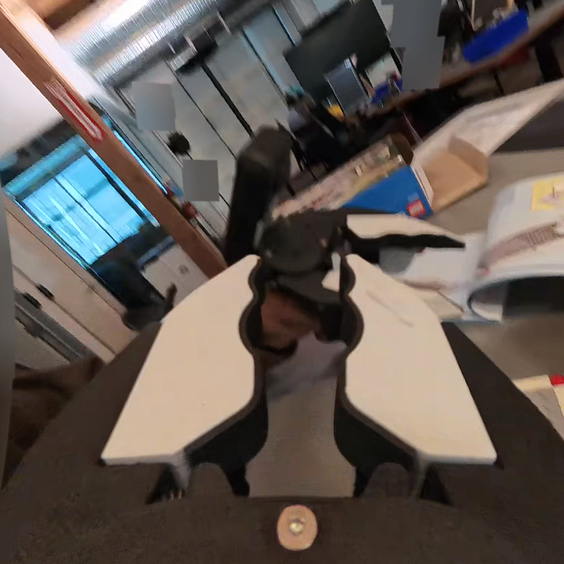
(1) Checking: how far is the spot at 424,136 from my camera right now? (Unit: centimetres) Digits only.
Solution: 292.1
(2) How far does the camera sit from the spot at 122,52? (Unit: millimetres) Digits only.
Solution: 4191
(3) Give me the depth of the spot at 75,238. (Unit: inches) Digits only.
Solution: 172.9
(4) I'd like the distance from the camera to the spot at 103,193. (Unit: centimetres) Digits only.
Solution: 444.0
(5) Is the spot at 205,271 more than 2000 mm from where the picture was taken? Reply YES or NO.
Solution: YES
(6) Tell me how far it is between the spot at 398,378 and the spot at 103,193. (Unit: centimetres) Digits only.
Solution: 499.0
